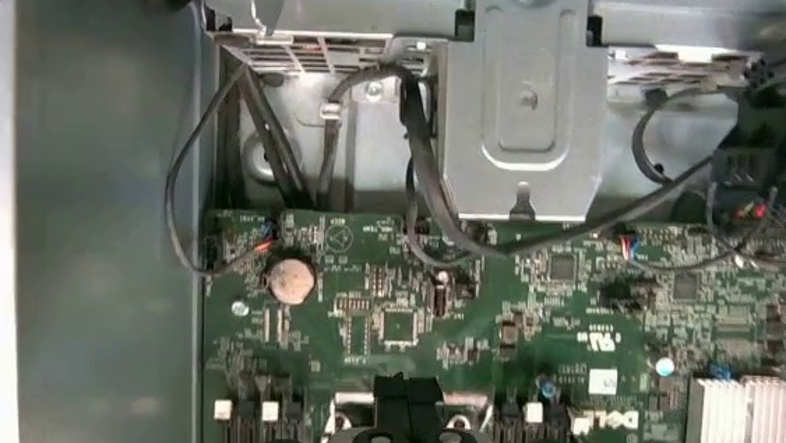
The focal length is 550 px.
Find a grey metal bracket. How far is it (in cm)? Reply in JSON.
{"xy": [522, 87], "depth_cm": 16.5}
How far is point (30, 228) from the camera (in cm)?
11.4
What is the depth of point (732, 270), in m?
0.256
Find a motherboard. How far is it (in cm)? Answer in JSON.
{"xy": [680, 373], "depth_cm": 25.9}
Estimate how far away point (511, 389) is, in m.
0.257
